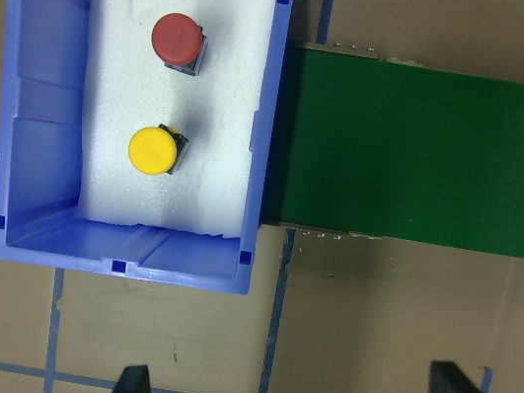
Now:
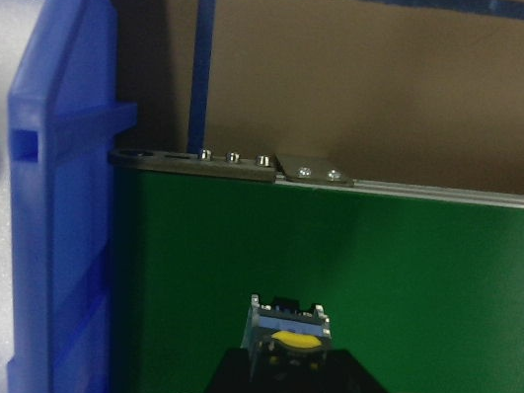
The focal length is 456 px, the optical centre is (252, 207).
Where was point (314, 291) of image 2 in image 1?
[397, 131]
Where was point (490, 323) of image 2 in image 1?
[506, 161]
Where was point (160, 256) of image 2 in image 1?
[309, 102]
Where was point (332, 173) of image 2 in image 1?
[410, 61]
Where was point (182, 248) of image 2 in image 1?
[322, 97]
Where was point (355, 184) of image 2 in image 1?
[424, 69]
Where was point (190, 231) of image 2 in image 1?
[328, 87]
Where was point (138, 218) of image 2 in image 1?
[299, 77]
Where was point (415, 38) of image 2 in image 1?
[457, 2]
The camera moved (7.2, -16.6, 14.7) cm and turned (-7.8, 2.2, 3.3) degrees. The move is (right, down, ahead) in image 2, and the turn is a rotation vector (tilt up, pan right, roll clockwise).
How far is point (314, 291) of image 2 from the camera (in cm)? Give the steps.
Match in image 1: (397, 131)
Lens distortion: small
Corrected for the turn = (397, 131) rotated by (7.8, -2.2, -3.3) degrees = (376, 59)
Parallax in y = 59 - 291 = -232 px
Pixels from centre = 59 - 207 = -148 px
Depth = (focal length × move down - pixels from centre × move ahead) / parallax = (456 × (-16.6) - (-148) × 14.7) / (-232) = (-7569.6 - (-2175.6)) / (-232) = -5394 / (-232) = 23.2 cm
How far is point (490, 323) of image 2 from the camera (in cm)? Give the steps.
Match in image 1: (506, 161)
Lens distortion: small
Corrected for the turn = (506, 161) rotated by (7.8, -2.2, -3.3) degrees = (485, 84)
Parallax in y = 84 - 323 = -239 px
Pixels from centre = 84 - 207 = -123 px
Depth = (focal length × move down - pixels from centre × move ahead) / parallax = (456 × (-16.6) - (-123) × 14.7) / (-239) = (-7569.6 - (-1808.1)) / (-239) = -5761.5 / (-239) = 24.1 cm
